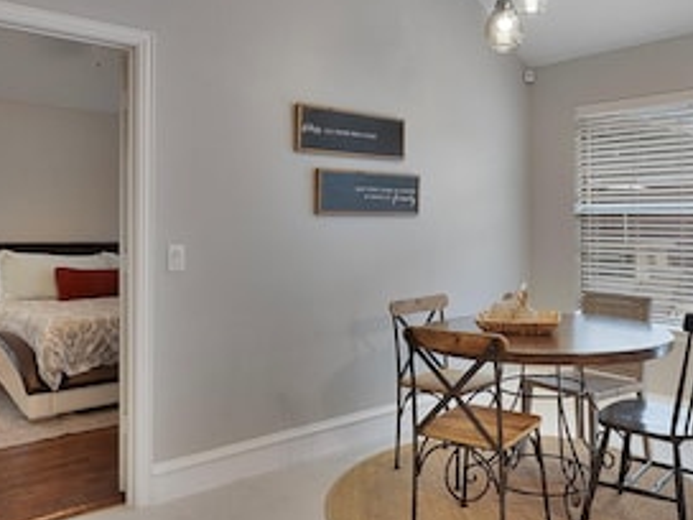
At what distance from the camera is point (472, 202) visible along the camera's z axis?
4.50 meters

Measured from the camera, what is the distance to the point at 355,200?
3858 millimetres

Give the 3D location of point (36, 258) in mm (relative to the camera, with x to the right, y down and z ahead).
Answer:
(-2468, -33, 6093)

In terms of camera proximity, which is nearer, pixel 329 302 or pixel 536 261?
pixel 329 302

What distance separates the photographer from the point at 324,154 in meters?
3.75

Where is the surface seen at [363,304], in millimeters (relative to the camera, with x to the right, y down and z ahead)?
(120, 242, 3970)

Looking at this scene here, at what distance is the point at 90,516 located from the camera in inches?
126

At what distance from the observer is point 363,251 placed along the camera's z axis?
12.9 ft

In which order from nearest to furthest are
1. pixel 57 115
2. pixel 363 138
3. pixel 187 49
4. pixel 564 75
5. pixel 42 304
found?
pixel 187 49, pixel 363 138, pixel 564 75, pixel 42 304, pixel 57 115

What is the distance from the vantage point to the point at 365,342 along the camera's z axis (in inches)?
158

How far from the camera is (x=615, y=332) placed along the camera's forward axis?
295cm

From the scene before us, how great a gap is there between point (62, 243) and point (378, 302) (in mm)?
3915

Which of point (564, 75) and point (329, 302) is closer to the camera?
point (329, 302)

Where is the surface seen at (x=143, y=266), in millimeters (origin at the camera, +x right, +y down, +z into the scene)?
(-854, 17, 3189)

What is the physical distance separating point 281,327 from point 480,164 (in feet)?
5.91

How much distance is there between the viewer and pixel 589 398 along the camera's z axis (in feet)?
10.2

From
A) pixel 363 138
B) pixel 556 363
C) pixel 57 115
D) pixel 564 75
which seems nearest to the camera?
pixel 556 363

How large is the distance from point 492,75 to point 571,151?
2.50 feet

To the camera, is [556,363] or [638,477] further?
[638,477]

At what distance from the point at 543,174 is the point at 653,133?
2.81 feet

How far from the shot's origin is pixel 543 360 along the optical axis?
251 cm

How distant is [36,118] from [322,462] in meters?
4.51

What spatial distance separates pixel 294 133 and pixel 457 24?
147 cm
